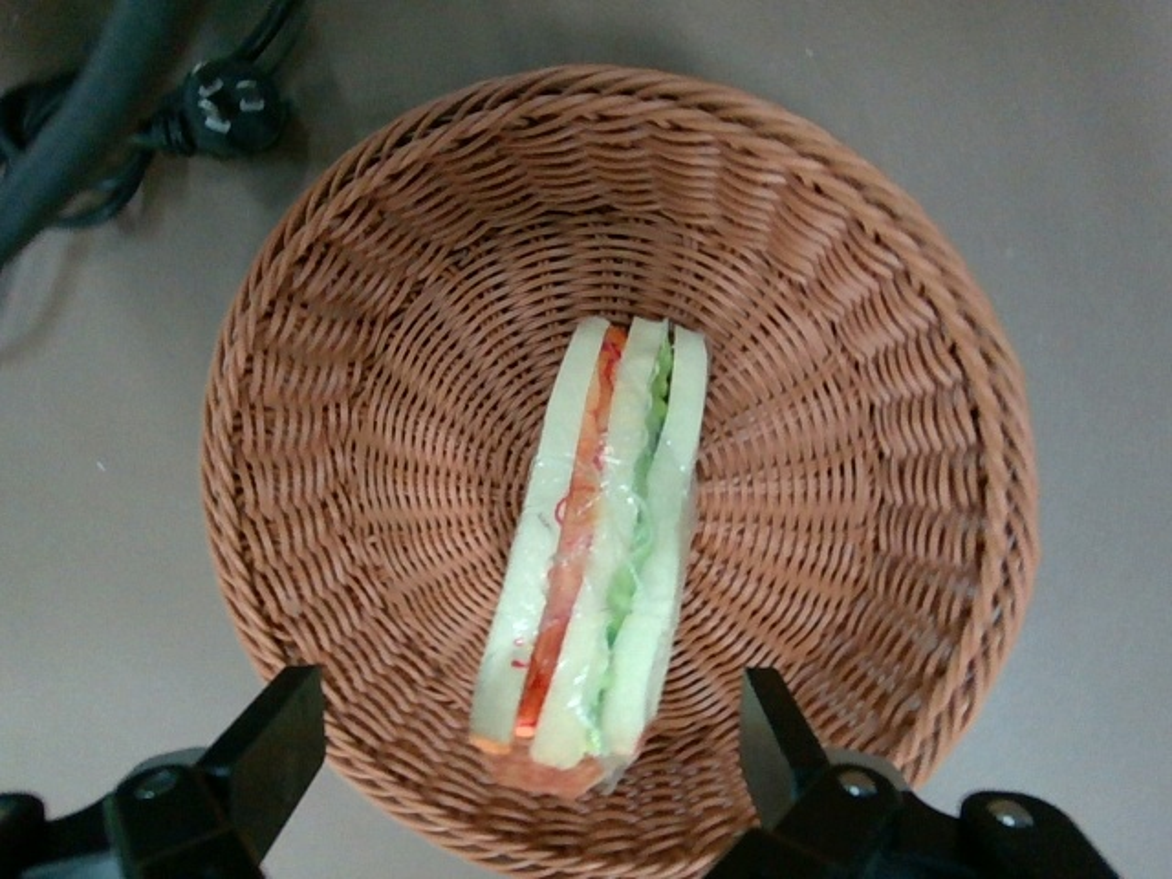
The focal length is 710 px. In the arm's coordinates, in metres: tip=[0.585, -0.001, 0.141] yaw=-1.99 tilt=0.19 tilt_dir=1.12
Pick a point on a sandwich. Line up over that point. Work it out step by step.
Sandwich: pixel (596, 550)
Going straight down, the gripper lands at: (565, 627)
Gap right in the picture ≈ 0.005 m
Gap up in the picture ≈ 0.018 m
Picture right, in the arm's axes = (cos(yaw), sin(yaw)) = (cos(-1.99), sin(-1.99)) = (-0.407, -0.913)
Picture up, in the arm's axes = (-sin(yaw), cos(yaw)) = (0.913, -0.407)
Move = gap right × picture right + gap up × picture up = 0.005 × (-0.407, -0.913) + 0.018 × (0.913, -0.407) = (0.014, -0.012) m
New position = tip + move = (0.585, -0.001) + (0.014, -0.012) = (0.599, -0.013) m
Distance to move = √(0.014² + (-0.012)²) = 0.018 m
Lined up before the move (within 0.02 m)? 0.018 < 0.02, so yes
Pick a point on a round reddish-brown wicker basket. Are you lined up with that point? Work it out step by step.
Round reddish-brown wicker basket: pixel (367, 367)
Going straight down, the gripper lands at: (565, 627)
Gap right in the picture ≈ -0.108 m
Gap up in the picture ≈ 0.066 m
Picture right, in the arm's axes = (cos(yaw), sin(yaw)) = (cos(-1.99), sin(-1.99)) = (-0.407, -0.913)
Picture up, in the arm's axes = (-sin(yaw), cos(yaw)) = (0.913, -0.407)
Move = gap right × picture right + gap up × picture up = -0.108 × (-0.407, -0.913) + 0.066 × (0.913, -0.407) = (0.104, 0.072) m
New position = tip + move = (0.585, -0.001) + (0.104, 0.072) = (0.689, 0.071) m
Distance to move = √(0.104² + 0.072²) = 0.126 m
Lined up (within 0.02 m)? 0.126 ≥ 0.02, so no
